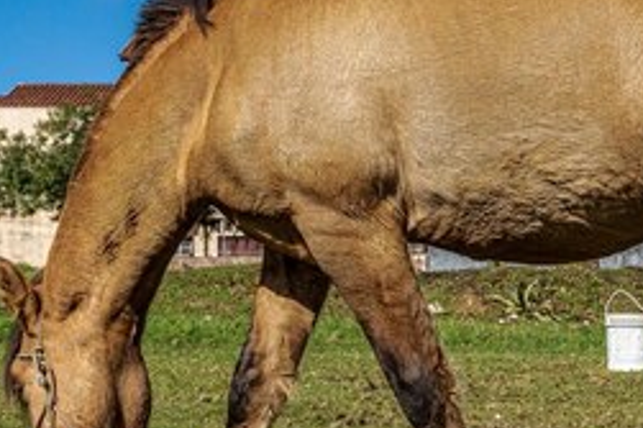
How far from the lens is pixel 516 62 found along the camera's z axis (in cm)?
534

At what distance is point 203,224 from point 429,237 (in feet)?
4.68

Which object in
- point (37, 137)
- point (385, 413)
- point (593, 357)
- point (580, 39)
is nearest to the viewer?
point (580, 39)

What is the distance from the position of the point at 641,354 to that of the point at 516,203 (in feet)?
38.4

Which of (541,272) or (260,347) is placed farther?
(541,272)

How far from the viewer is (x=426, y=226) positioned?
5556mm

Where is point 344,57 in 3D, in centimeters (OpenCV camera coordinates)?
(9, -58, 546)

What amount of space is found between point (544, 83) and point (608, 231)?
642 mm

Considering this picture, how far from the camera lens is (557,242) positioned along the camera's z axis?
5.56 metres

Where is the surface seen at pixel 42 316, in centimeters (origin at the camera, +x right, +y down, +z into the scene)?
(-114, 42, 617)

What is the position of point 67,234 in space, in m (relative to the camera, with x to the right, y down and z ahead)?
(-1.03, 0.08, 6.13)

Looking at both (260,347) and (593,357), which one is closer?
(260,347)

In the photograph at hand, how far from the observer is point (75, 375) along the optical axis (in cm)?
603

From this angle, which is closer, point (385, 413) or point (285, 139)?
point (285, 139)

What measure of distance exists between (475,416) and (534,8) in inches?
270

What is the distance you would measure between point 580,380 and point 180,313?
12.6 meters

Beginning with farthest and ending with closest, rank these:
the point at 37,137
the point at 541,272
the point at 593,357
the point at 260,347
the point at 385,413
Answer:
the point at 37,137, the point at 541,272, the point at 593,357, the point at 385,413, the point at 260,347

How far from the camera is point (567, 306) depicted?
27915mm

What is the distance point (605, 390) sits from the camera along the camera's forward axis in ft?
46.9

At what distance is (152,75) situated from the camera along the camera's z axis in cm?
611

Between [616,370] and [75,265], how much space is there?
37.7ft

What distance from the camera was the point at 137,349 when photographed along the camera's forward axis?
20.3ft

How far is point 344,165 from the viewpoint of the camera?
5.40 m
